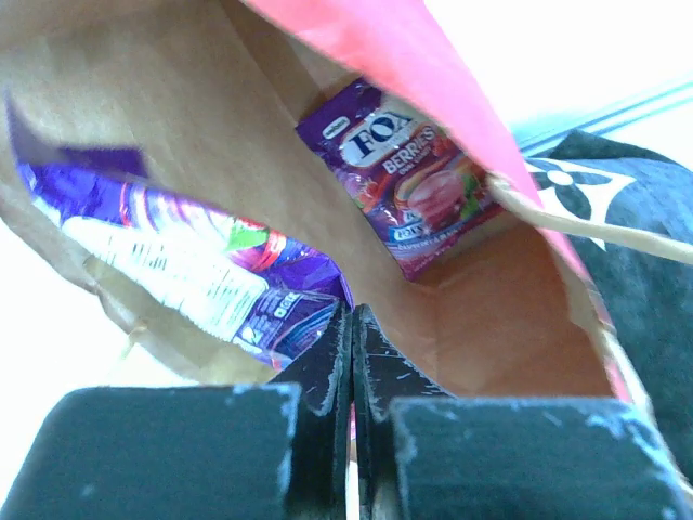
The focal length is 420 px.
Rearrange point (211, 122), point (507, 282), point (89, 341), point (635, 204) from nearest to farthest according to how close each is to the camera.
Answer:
point (89, 341), point (211, 122), point (507, 282), point (635, 204)

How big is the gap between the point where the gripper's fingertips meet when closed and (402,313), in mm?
208

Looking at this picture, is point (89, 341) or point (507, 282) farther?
point (507, 282)

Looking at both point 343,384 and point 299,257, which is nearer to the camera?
point 343,384

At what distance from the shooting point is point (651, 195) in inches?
17.37

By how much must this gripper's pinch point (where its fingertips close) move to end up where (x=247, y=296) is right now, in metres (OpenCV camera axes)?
(-0.040, -0.006, 0.010)

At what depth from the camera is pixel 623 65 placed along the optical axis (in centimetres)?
54.4

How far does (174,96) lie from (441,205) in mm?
223

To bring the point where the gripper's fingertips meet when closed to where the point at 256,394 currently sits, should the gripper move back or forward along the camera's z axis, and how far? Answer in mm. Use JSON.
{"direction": "back", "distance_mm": 115}

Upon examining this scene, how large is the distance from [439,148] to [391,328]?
15.3 cm

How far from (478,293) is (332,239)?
126 mm

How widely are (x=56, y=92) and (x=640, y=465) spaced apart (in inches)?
10.60

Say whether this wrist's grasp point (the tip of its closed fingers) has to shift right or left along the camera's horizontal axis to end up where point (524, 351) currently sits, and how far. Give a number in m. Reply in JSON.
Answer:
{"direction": "right", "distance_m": 0.116}

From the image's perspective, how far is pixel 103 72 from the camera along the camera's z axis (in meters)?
0.235

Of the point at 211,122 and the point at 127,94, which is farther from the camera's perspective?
the point at 211,122

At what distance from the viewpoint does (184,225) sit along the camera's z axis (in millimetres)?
159

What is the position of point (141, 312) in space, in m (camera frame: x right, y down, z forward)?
(-0.108, 0.027, 0.216)

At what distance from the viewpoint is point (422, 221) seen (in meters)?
0.373

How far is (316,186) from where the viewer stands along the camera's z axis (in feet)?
1.124

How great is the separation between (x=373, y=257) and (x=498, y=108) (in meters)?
0.376

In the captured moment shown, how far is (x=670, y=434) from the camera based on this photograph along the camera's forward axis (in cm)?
38.6

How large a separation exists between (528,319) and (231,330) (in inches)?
8.63

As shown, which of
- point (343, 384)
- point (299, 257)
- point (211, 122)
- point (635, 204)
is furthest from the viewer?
point (635, 204)

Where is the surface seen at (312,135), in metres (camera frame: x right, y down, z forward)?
(-0.032, -0.100, 0.340)

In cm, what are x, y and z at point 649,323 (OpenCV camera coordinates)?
(28.1, 5.9, 39.5)

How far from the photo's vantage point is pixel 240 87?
12.10 inches

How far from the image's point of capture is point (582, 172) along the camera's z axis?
17.53 inches
